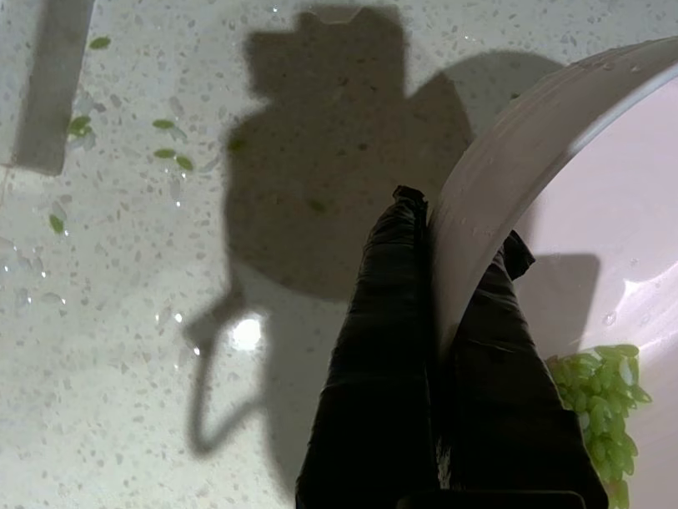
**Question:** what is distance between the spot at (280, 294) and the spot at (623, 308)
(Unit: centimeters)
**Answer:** Just about 14.5 centimeters.

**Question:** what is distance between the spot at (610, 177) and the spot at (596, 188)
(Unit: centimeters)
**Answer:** Just about 0.5 centimeters.

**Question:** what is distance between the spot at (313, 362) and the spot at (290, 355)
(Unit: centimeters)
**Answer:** Just about 1.1 centimeters.

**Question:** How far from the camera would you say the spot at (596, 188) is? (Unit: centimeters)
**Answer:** The spot at (596, 188) sits about 14.8 centimeters away.

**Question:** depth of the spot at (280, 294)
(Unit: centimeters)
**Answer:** Looks like 25.1 centimeters.

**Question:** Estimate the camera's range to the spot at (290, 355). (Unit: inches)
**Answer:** Maybe 10.0 inches.

